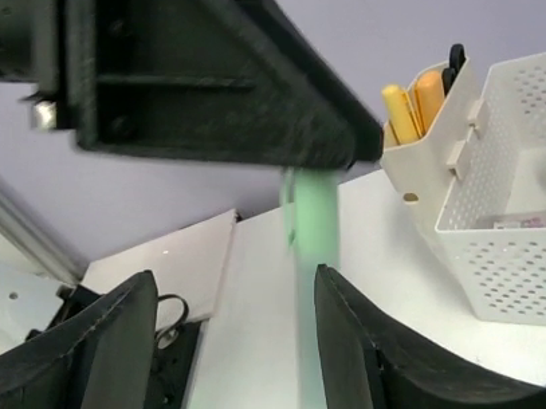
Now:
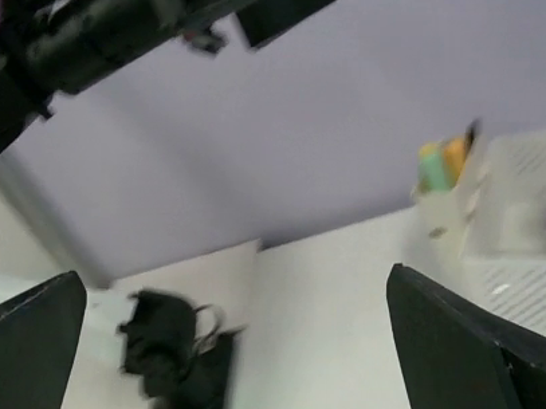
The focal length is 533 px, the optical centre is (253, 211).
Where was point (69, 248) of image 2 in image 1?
[33, 233]
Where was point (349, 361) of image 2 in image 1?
hidden
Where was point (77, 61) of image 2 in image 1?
moved
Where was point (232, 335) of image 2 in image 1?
[199, 325]
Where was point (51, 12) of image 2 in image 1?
moved
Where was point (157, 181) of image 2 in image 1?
hidden
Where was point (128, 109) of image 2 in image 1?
hidden
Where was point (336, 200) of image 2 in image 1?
hidden
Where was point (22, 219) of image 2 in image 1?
out of view
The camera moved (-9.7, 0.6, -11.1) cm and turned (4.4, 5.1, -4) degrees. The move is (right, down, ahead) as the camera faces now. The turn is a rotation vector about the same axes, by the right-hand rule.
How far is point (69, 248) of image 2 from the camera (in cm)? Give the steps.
Same point in image 1: (33, 233)
Lens distortion: small
Corrected for the turn = (33, 233) rotated by (-4.4, -5.1, 4) degrees = (-29, 258)
Disparity in x = -29 - 69 = -98 px
Pixels from centre = -29 - 253 = -282 px
Depth = (focal length · move right - pixels from centre · move ahead) / disparity = (533 · (-9.7) - (-282) · (-11.1)) / (-98) = (-5170.1 - 3130.2) / (-98) = -8300.3 / (-98) = 84.7 cm
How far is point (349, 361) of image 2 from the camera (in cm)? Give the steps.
Same point in image 1: hidden, so can't triangulate
Depth ≈ 56.1 cm
